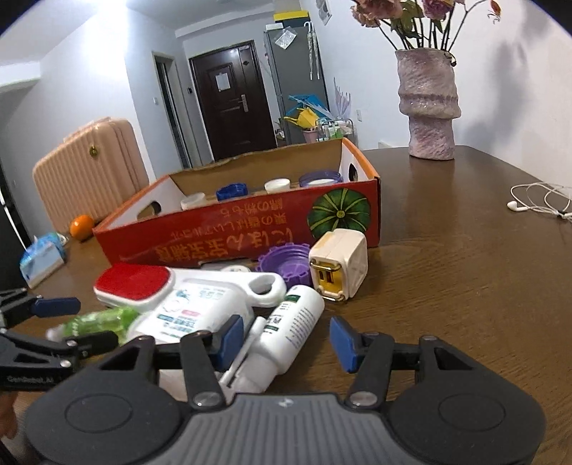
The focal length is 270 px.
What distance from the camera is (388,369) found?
74 millimetres

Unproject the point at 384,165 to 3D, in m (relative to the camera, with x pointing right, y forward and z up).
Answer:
(0.192, 0.479, 0.181)

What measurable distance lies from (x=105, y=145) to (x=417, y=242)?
2.017 ft

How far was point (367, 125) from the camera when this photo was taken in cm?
151.8

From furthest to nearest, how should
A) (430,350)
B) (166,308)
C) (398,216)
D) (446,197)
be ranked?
(446,197)
(398,216)
(166,308)
(430,350)

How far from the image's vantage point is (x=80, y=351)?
0.139m

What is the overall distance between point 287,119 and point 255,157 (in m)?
2.485

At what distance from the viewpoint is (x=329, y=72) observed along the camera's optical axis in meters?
2.163

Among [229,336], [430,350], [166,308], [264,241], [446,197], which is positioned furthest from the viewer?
[446,197]

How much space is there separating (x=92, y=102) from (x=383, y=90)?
2.904 meters

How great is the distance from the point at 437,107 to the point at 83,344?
617mm

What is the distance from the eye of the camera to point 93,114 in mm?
2047

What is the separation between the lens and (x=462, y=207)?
0.292 metres

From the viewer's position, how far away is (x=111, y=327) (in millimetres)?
191

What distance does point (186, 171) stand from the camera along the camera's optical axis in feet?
1.480

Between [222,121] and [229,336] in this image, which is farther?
[222,121]

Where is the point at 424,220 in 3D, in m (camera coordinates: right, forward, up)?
(0.163, 0.283, 0.043)

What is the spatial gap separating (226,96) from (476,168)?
15.380 ft

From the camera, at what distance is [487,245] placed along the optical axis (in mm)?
221

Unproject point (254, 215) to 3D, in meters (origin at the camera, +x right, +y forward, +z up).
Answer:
(-0.030, 0.242, 0.038)

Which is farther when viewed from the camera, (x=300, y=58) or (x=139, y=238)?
(x=300, y=58)

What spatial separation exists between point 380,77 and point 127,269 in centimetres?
141.6

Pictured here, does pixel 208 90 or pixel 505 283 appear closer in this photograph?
pixel 505 283
